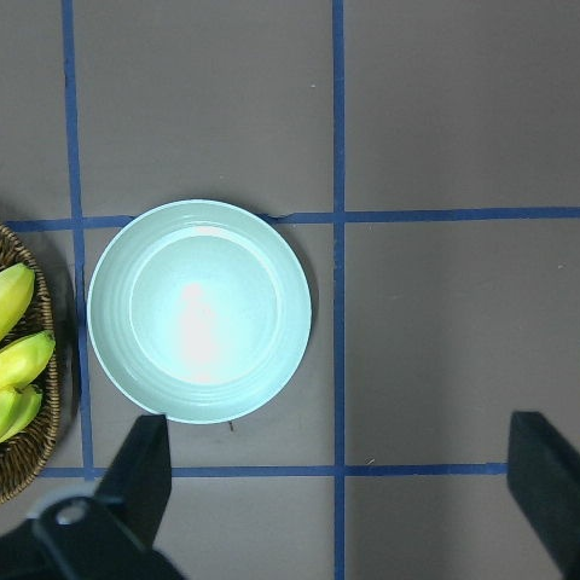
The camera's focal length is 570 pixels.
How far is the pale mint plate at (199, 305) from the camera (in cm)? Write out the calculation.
True size ≈ 19.6 cm
Edges: (93, 276), (304, 346)
Size in pixels = √((304 - 93)² + (346 - 276)²) = 222 px
Distance = focal length · true size / size in pixels = 570 · 19.6 / 222 = 50.3 cm
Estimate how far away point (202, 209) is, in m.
0.496
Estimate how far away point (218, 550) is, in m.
0.543
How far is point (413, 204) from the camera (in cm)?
50.6
